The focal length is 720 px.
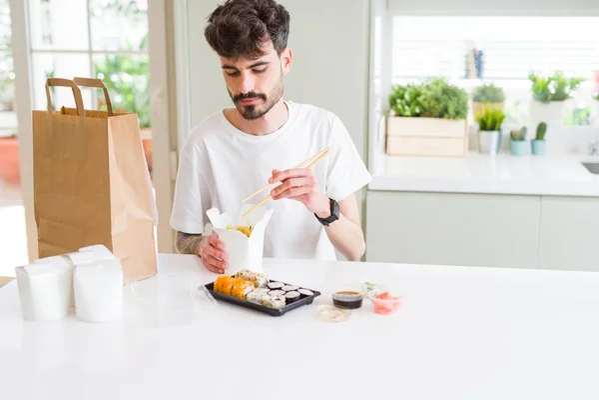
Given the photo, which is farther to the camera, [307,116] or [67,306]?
[307,116]

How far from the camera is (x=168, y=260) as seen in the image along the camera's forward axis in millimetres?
1844

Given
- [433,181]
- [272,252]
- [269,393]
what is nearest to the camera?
[269,393]

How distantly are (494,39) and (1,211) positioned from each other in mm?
2637

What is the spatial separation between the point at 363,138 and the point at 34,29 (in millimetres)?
1561

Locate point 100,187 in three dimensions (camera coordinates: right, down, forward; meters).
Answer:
(-0.43, -0.03, 1.54)

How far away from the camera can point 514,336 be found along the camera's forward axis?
4.46 feet

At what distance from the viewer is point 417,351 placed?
1.29 m

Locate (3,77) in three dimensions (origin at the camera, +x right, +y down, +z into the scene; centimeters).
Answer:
(-144, -59, 350)

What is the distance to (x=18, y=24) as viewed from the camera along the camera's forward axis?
314 cm

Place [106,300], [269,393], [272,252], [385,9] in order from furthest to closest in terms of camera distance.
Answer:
[385,9] > [272,252] > [106,300] > [269,393]

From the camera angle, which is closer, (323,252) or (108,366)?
(108,366)

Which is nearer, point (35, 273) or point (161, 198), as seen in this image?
point (35, 273)

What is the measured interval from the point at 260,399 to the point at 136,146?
71 centimetres

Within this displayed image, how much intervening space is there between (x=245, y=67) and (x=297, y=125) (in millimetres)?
297

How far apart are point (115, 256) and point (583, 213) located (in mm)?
1889

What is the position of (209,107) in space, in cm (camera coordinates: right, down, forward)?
(-36, -37, 288)

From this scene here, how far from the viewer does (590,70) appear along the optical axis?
3.48 meters

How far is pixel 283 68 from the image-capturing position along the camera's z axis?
2029mm

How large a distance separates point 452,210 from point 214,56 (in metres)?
1.11

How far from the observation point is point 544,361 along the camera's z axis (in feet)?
4.12

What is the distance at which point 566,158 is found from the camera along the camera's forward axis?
130 inches

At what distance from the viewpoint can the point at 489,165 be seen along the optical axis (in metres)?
3.05
